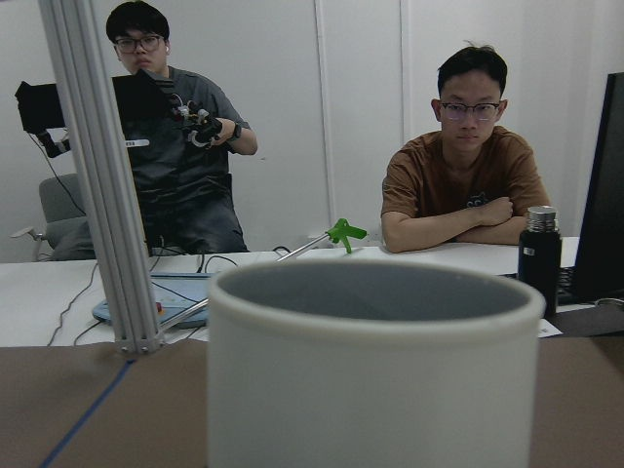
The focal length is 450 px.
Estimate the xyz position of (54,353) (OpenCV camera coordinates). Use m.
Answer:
(-0.409, 0.191, 0.711)

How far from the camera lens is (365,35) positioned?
2283 millimetres

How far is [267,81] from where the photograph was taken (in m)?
2.381

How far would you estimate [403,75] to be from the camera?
232.4 centimetres

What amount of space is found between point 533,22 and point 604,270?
6.571ft

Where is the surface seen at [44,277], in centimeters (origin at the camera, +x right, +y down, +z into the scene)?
(-80.7, 13.5, 135.2)

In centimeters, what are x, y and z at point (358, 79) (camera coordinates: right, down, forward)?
(23.5, -79.8, 235.1)

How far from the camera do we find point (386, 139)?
8.000 feet

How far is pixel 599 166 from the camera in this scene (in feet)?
1.922

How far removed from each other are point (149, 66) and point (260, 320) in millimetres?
1725

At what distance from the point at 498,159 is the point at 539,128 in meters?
1.279

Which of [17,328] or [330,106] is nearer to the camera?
[17,328]

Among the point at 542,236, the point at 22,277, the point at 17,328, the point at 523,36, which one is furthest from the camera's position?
the point at 523,36

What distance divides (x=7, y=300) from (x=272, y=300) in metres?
1.321

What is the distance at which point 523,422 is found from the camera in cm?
12.0

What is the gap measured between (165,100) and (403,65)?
4.904 ft

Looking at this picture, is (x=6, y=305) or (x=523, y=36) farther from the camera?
(x=523, y=36)

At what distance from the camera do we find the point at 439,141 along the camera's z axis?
4.405ft

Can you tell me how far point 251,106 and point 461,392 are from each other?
2465 mm

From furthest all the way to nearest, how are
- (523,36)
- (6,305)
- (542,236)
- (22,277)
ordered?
1. (523,36)
2. (22,277)
3. (6,305)
4. (542,236)

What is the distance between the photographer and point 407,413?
88mm

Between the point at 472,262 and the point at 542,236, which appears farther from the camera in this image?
the point at 472,262

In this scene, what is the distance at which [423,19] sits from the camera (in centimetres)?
224.3
